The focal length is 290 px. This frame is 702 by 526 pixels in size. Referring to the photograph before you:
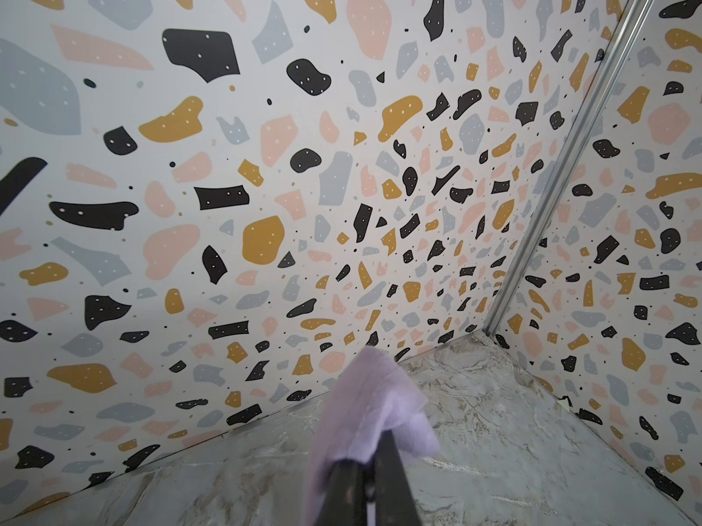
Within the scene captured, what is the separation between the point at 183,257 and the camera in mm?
358

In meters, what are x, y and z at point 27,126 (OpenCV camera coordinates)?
(-0.249, -0.099, 0.256)

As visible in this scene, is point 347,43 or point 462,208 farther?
point 462,208

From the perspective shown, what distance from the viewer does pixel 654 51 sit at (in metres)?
0.485

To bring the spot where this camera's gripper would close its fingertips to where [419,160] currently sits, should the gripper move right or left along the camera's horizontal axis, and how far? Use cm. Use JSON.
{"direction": "right", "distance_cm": 9.9}

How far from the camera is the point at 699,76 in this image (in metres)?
0.448

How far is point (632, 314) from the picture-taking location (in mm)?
549

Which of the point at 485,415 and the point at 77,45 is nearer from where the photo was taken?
the point at 77,45

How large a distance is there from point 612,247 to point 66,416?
0.925 meters

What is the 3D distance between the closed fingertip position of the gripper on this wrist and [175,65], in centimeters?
32.6

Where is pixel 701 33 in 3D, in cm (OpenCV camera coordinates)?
(55.3, -33.9, 44.1)

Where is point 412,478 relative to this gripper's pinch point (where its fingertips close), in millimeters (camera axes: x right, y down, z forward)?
(97, 281, 380)

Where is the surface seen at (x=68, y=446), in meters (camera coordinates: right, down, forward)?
(-0.362, 0.221, 0.401)

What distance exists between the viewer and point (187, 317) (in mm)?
394

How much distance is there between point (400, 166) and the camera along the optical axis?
0.439 m

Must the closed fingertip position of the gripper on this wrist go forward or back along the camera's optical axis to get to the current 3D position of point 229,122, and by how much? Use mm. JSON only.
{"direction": "forward", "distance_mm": 225}

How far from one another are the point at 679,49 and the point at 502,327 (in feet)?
2.033

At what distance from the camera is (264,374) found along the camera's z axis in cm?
51.1

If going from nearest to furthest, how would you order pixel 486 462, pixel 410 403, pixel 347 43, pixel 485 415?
pixel 410 403, pixel 347 43, pixel 486 462, pixel 485 415

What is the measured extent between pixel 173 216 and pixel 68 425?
11.45 inches

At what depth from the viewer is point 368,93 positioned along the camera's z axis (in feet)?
1.207

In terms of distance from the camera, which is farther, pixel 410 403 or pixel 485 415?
pixel 485 415

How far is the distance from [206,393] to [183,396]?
0.101 feet

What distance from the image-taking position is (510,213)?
2.056ft

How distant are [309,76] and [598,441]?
801mm

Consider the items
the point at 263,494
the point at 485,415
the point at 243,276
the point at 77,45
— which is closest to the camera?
the point at 77,45

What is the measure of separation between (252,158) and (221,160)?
1.23 inches
